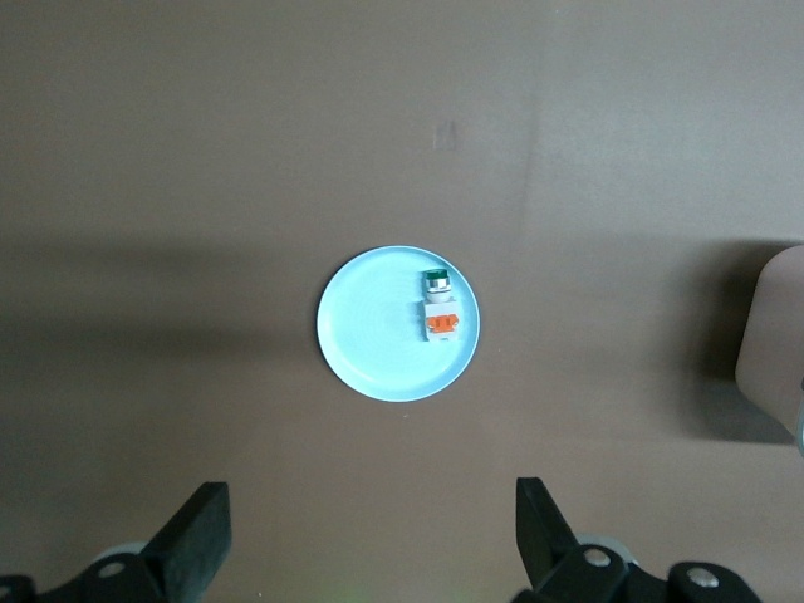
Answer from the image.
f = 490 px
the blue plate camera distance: 0.571 metres
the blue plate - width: 0.183 metres
